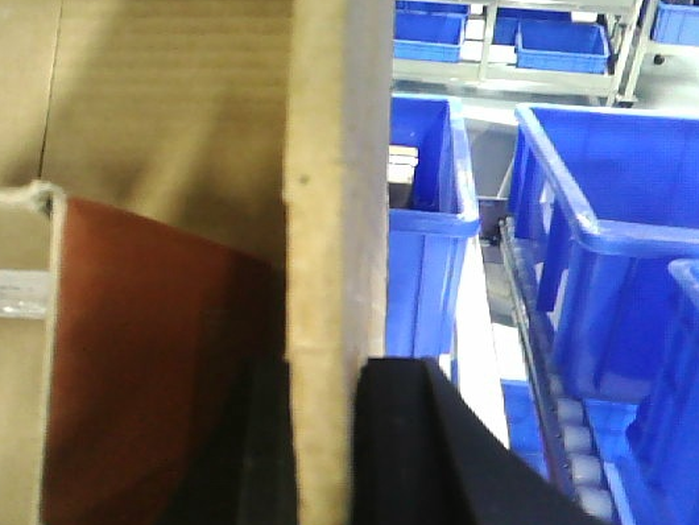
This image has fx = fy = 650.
spatial distance the point at (637, 190) to the box wall at (336, 234): 38.1 inches
camera proximity the point at (679, 392) vs the point at (201, 66): The point at (201, 66)
measured distance the point at (679, 392) to the point at (430, 321): 9.4 inches
camera range gap the point at (578, 311) over the point at (429, 474): 19.6 inches
the box wall at (336, 234) z distance from camera: 2.9 inches
closer to camera (the point at (430, 321) vs the point at (637, 190)): The point at (430, 321)
